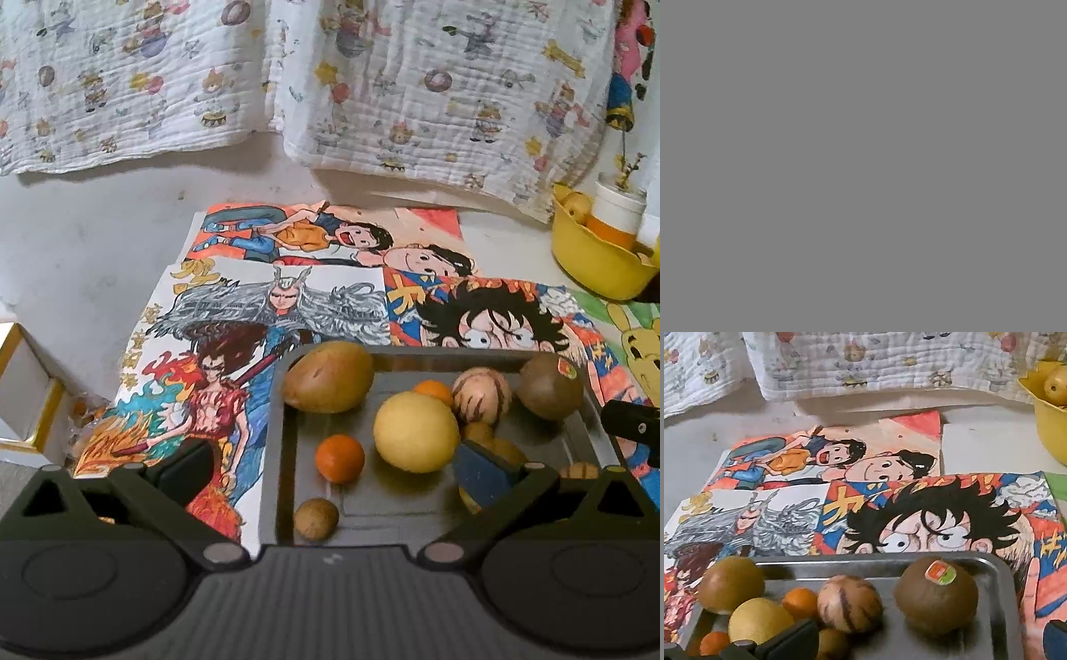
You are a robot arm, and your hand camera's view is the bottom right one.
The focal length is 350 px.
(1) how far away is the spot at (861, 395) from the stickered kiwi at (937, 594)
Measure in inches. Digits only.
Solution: 14.2
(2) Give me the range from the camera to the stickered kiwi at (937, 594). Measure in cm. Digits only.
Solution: 24.0
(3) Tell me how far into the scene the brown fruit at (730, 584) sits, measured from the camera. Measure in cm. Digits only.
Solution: 29.5
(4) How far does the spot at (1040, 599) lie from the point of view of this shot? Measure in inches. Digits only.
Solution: 9.7
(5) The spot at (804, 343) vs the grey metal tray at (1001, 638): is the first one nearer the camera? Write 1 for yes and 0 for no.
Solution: 0
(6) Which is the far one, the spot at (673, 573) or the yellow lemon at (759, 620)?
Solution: spot at (673, 573)
